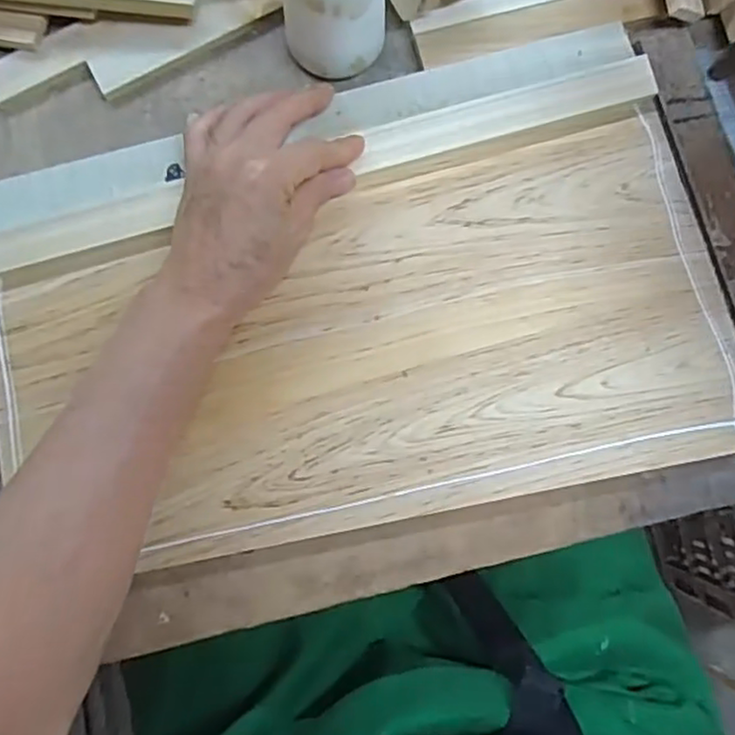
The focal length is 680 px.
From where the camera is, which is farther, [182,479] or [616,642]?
[616,642]

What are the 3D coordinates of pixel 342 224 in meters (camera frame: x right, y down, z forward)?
(-0.015, -0.087, 0.404)

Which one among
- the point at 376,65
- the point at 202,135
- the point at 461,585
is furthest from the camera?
the point at 461,585

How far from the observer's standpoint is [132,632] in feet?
1.281

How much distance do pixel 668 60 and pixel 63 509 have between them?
42.4cm

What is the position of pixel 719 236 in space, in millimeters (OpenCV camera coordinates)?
(214, -80, 402)

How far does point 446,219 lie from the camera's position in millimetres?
407

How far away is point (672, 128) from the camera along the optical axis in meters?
0.410

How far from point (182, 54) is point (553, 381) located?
31.1 cm

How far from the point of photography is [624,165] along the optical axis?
412 millimetres

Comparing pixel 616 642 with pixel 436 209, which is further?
pixel 616 642

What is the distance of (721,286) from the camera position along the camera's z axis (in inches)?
15.88

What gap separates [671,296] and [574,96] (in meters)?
0.138

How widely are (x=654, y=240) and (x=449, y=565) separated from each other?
0.229m

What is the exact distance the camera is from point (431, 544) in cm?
39.8

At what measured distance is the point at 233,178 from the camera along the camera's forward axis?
33.6 cm

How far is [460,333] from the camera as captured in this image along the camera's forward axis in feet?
1.310

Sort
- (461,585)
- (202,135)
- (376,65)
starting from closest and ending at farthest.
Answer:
(202,135)
(376,65)
(461,585)

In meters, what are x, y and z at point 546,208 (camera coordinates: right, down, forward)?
(0.111, -0.099, 0.408)

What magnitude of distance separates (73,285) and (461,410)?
23.8 cm

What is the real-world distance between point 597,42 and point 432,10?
0.108 meters

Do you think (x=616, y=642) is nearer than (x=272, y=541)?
No

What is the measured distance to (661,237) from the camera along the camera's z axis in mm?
409
